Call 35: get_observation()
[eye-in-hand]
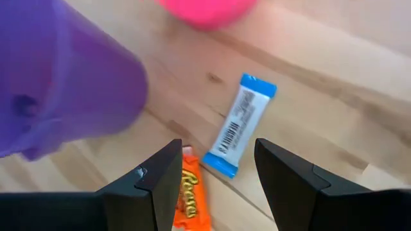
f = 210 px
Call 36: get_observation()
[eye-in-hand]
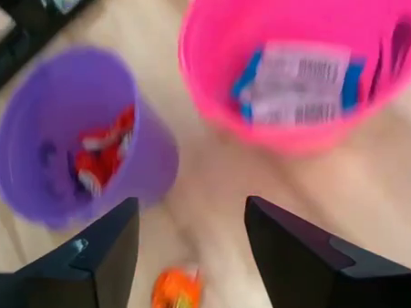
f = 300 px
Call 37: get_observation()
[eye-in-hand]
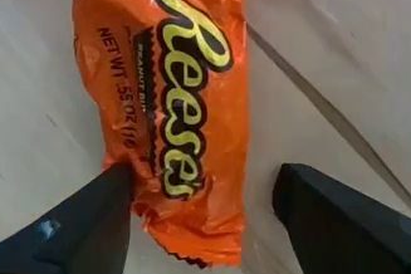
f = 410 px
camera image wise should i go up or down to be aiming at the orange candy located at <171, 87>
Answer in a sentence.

Going by the hand-eye camera, the hand must shift toward the orange candy located at <171, 87> up.

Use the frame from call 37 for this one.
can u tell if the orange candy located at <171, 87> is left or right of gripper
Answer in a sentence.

Horizontally, the orange candy located at <171, 87> is offset from the gripper to the left.

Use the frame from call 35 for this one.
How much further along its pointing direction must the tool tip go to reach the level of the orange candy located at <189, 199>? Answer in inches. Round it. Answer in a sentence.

The forward distance from the fingertips along the gripper's axis to the orange candy located at <189, 199> is 2 in.

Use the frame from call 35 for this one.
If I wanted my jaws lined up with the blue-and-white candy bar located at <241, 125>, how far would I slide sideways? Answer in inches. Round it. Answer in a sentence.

The left-right offset of the blue-and-white candy bar located at <241, 125> with respect to the end effector is 1 in right.

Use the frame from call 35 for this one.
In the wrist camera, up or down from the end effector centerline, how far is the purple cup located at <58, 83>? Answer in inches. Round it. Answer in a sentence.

In the end effector frame, the vertical misalignment between the approach axis and the purple cup located at <58, 83> is 1 in up.

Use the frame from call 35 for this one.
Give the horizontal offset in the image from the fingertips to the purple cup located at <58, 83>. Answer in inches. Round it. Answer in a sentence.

The sideways correction needed to align the end effector with the purple cup located at <58, 83> is 4 in left.

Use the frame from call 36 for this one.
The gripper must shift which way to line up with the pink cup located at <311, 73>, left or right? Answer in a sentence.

With respect to the fingers, the pink cup located at <311, 73> is located on the right.

